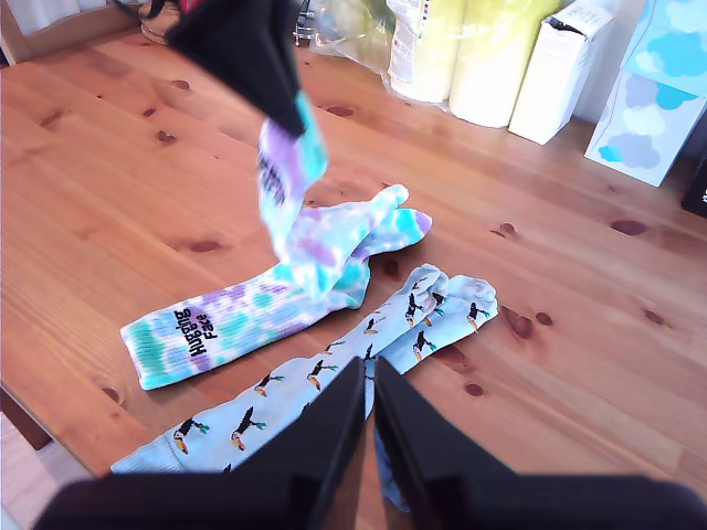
> What is the depth value of the point at (107, 157)? Measure in centimetres.
60.1 centimetres
> Taking 19 centimetres as the threshold, is the point at (545, 338) beyond it from the camera? (yes/no)
yes
> What's the distance from my viewpoint to the point at (202, 427)? Measure in centimetres.
34.2 centimetres
> Distance from camera to the point at (458, 226): does it exceed 100 centimetres? (yes/no)
no
> From where this photo was taken, how far away is the point at (453, 434)? Measure in centimetres.
9.1 centimetres
> Looking at this photo, what's the depth of the point at (306, 415)? Measure in centimetres.
9.8 centimetres
> What's the distance from my viewpoint to the point at (302, 452)? Measure in centimetres.
8.4 centimetres
> Measure the straight-line distance from the point at (306, 415) to the point at (545, 338). Measure in centimetres.
38.8 centimetres
